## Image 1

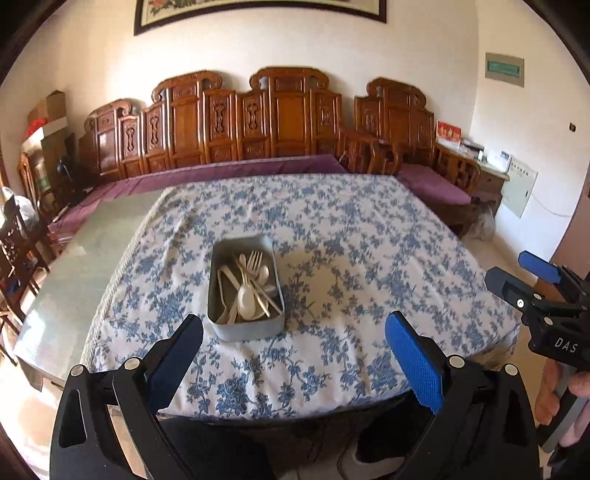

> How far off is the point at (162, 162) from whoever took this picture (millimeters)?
about 1312 millimeters
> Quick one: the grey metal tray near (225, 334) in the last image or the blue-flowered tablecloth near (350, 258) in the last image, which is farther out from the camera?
the blue-flowered tablecloth
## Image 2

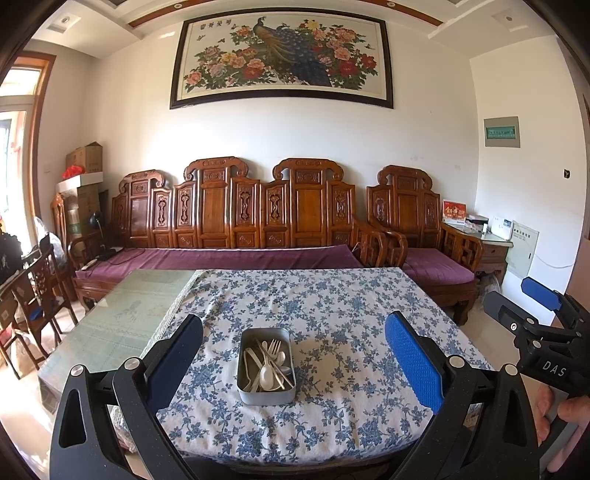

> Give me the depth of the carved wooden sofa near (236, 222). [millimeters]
about 1632 millimeters
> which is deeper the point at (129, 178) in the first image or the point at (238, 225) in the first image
the point at (129, 178) in the first image
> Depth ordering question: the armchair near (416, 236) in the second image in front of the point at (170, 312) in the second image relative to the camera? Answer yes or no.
no
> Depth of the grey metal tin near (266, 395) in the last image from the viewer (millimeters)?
about 385 millimeters
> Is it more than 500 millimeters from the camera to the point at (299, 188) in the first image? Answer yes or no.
yes
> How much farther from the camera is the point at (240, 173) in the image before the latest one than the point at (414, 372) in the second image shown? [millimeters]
1095 millimeters
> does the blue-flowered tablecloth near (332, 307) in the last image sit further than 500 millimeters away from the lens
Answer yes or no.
yes
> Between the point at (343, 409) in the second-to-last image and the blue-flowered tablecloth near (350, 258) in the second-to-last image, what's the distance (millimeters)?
about 328 millimeters
